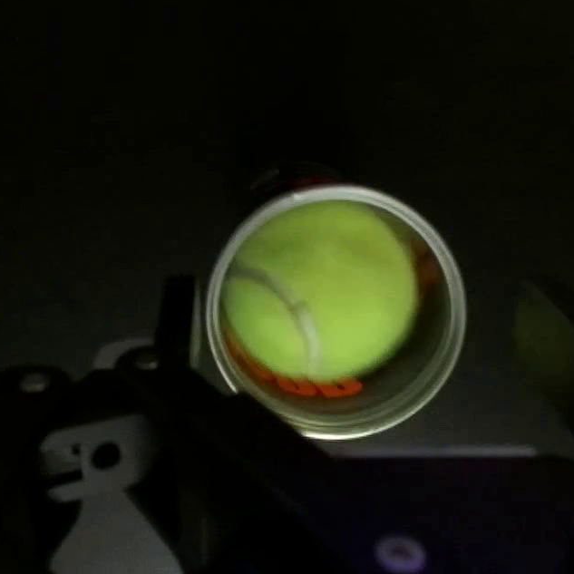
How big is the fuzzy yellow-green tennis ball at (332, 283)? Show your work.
Physical size ~ 5.7 cm
Opposite edges: (255, 358), (390, 228)
Apparent size = sqrt((390 - 255)**2 + (358 - 228)**2) = 187 px
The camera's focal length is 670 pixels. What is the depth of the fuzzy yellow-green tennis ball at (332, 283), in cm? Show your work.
Depth = focal length * physical size / apparent size = 670 * 5.7 / 187 = 20.4 cm
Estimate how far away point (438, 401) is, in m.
0.41
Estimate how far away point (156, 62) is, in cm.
39.9
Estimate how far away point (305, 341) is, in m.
0.20
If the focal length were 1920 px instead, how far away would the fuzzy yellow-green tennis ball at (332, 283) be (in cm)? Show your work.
Depth = focal length * physical size / apparent size = 1920 * 5.7 / 187 = 58.5 cm
